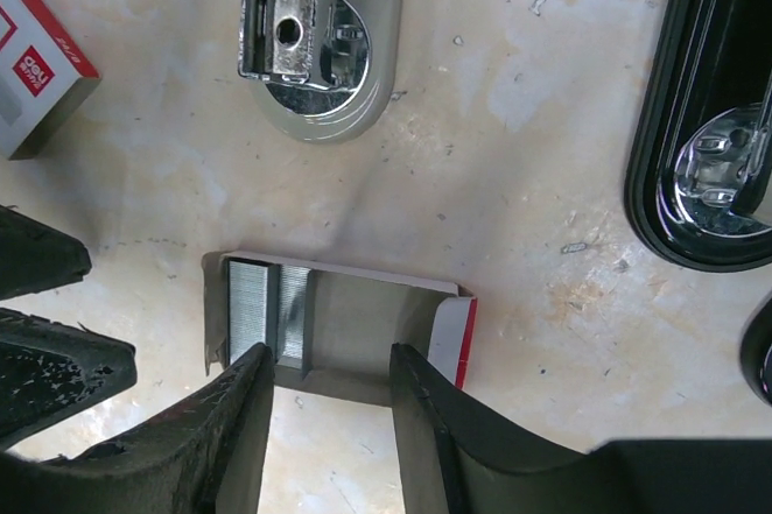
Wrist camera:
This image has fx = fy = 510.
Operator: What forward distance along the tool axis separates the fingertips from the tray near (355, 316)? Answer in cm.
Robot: 0.9 centimeters
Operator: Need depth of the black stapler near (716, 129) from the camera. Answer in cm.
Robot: 10.6 centimeters
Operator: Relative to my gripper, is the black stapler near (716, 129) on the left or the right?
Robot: right
